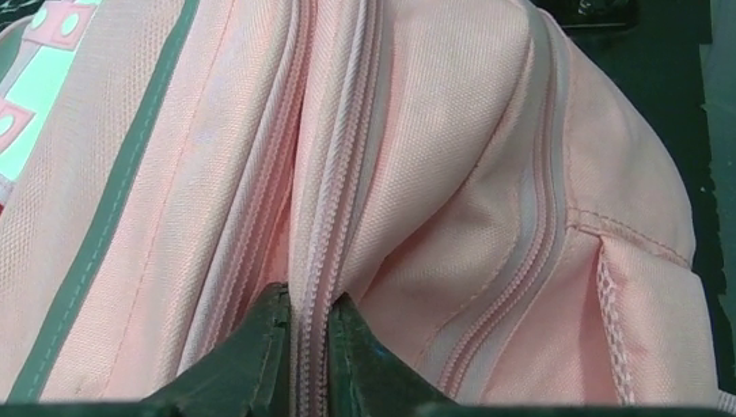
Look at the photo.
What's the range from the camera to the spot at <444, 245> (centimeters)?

The camera is 15.5 centimeters from the spot at <444, 245>.

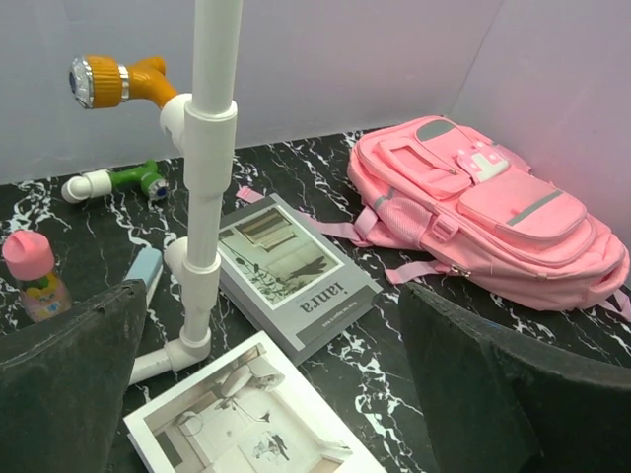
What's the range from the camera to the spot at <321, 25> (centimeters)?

The camera is 70.2 centimeters from the spot at <321, 25>.

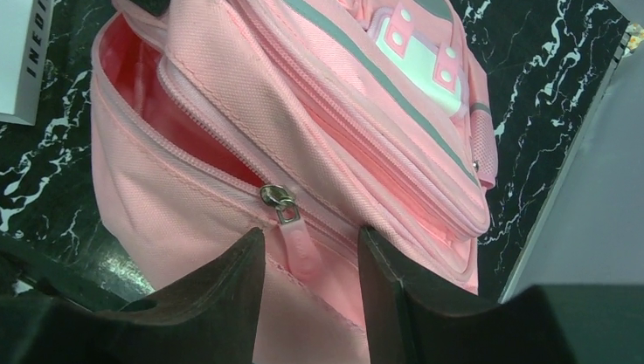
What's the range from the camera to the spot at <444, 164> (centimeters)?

The camera is 21.9 centimeters from the spot at <444, 164>.

